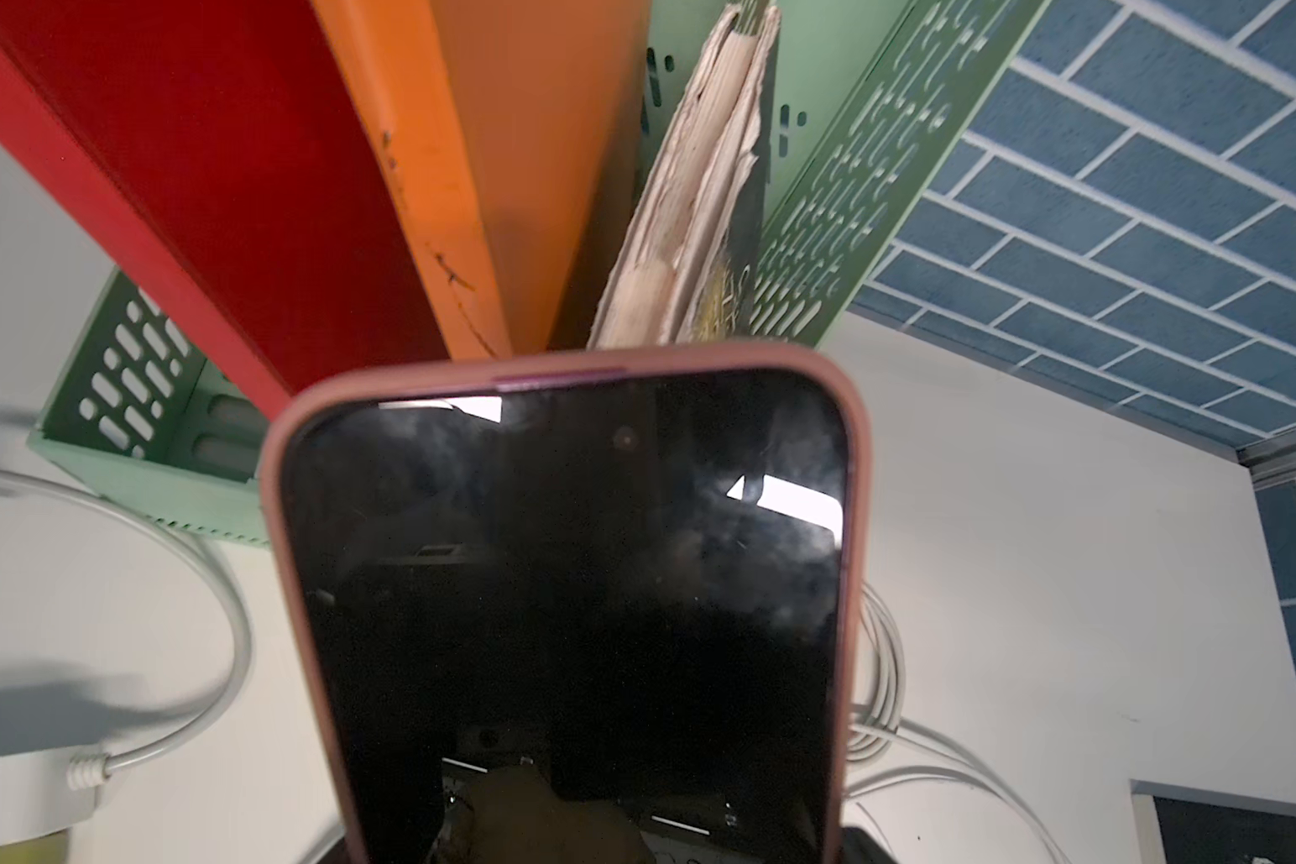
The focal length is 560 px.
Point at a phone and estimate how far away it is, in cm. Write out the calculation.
Position in the image: (566, 536)
Endpoints: (304, 664), (852, 664)
Apparent size = 852 − 304 = 548 px
Actual size ≈ 7.1 cm
Depth = focal length × actual size ÷ apparent size = 560 × 7.1 ÷ 548 = 7.3 cm
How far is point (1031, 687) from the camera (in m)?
0.42
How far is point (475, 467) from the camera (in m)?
0.07
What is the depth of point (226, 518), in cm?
26.8
